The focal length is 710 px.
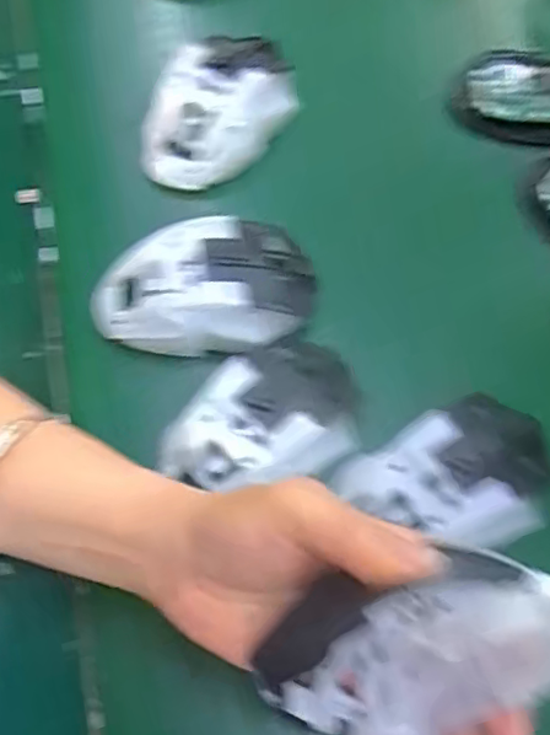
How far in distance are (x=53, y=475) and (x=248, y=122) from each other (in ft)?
0.78

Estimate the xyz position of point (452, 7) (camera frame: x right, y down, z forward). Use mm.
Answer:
(116, -236, 509)

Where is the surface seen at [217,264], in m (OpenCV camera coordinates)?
(-0.030, -0.051, 0.364)

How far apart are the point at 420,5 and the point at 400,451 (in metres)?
0.34

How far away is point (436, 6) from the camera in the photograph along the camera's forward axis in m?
0.51

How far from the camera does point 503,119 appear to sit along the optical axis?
452mm

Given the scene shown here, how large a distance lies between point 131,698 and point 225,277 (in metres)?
0.26

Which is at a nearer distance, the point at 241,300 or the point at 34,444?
the point at 34,444

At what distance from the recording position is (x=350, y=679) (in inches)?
10.28

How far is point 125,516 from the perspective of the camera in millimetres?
265

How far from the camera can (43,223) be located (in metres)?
0.42

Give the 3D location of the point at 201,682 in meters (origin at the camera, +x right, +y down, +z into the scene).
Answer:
(-0.046, 0.197, 0.425)

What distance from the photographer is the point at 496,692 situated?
234 millimetres

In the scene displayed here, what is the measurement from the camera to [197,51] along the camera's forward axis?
43.1cm

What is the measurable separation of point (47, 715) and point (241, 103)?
335 millimetres

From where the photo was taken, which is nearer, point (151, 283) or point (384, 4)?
point (151, 283)

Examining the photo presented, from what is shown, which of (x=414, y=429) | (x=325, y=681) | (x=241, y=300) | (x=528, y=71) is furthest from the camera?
(x=528, y=71)

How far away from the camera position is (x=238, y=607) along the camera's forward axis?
0.848ft

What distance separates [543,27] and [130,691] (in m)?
0.52

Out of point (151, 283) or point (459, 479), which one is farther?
point (151, 283)

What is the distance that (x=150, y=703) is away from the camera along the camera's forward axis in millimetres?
418

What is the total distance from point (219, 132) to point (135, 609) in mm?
288

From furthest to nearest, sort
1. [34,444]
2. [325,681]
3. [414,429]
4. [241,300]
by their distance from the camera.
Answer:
[241,300]
[414,429]
[34,444]
[325,681]
